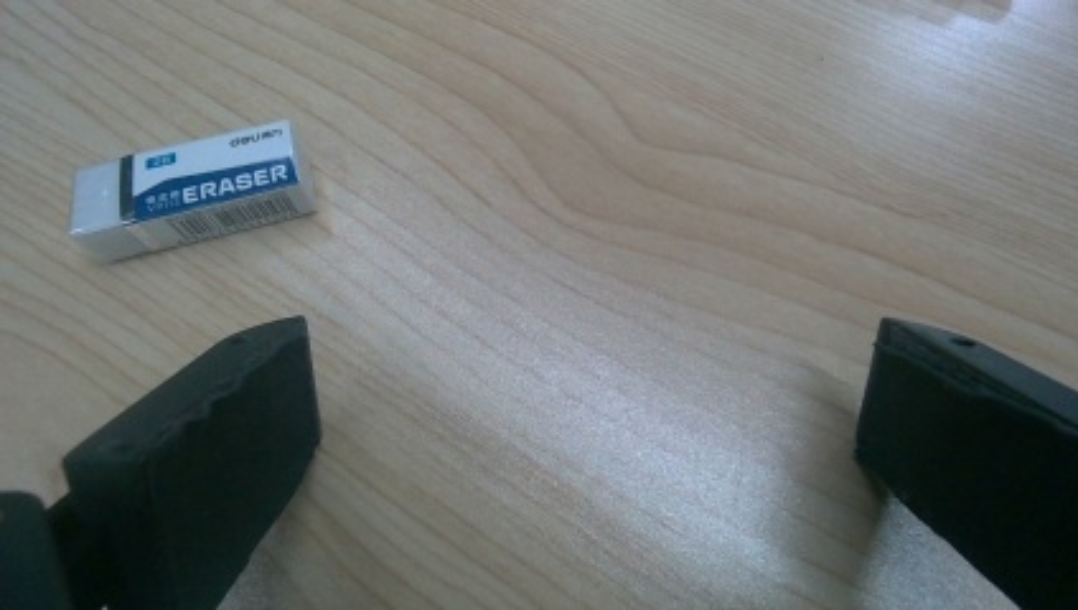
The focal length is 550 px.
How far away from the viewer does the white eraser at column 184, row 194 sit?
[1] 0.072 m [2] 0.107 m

[2] 0.107 m

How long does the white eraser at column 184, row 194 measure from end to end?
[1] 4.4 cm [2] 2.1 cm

[1] 4.4 cm

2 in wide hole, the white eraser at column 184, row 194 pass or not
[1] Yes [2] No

[1] Yes

